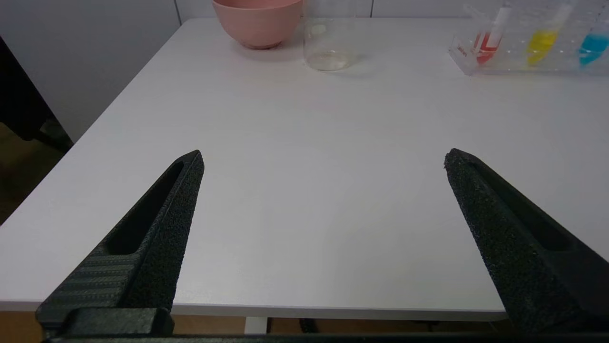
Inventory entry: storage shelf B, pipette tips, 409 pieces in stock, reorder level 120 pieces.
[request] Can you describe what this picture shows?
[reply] A robot gripper's two dark fingers reach over a mostly empty white table, with a few containers near the far edge.
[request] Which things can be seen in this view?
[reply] White table, pink bowl, clear glass, clear rack holding coloured tubes, black gripper fingers
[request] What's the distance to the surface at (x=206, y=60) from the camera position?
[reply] The surface at (x=206, y=60) sits about 48.3 cm away.
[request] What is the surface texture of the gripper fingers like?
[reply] Rough and speckled
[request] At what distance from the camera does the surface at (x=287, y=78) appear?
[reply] 44.0 cm from the camera.
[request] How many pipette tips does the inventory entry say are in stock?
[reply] The entry says 409 pieces are in stock.
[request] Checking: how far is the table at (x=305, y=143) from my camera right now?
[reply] The depth is 33.8 cm.
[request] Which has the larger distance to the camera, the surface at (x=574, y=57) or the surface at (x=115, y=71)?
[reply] That's the surface at (x=115, y=71).
